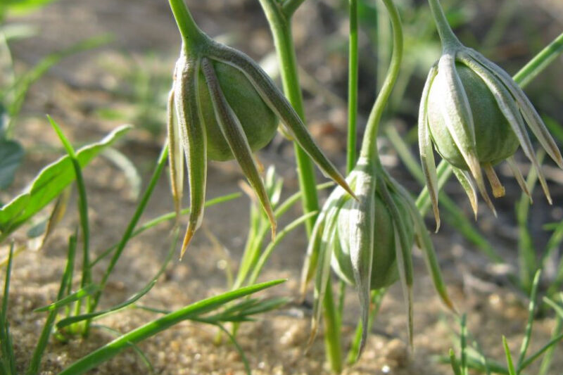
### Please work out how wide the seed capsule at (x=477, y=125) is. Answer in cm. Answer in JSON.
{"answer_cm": 1.2}

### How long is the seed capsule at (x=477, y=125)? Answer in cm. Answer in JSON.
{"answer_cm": 1.7}

